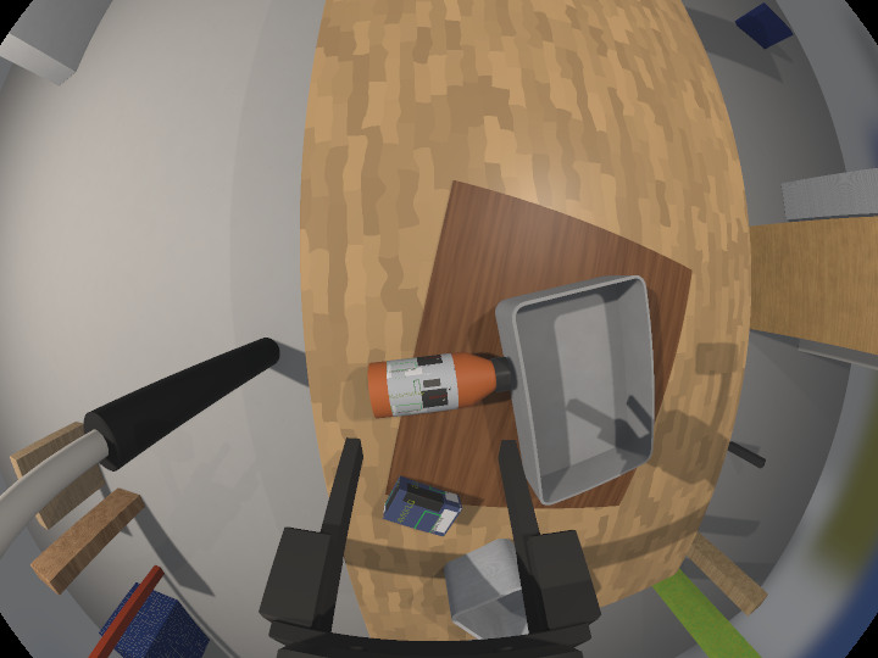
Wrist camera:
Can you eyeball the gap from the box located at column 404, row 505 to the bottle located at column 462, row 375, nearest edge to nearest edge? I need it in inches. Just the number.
3.1

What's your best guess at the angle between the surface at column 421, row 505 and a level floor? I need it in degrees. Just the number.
1

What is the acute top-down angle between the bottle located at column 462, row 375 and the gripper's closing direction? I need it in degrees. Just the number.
7

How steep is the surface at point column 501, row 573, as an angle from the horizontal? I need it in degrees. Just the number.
90

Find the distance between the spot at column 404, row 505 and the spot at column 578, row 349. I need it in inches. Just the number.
9.1

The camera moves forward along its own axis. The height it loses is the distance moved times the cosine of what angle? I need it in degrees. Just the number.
9

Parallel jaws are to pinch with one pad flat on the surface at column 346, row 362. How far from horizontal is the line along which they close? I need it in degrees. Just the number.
90

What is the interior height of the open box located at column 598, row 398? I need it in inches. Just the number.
1.8

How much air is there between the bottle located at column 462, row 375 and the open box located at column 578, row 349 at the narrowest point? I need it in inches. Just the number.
0.2

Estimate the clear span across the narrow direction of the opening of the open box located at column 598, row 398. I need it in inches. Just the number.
5.2

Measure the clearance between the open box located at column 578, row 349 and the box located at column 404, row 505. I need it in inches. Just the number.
2.9

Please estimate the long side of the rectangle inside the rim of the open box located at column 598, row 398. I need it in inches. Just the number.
7.7

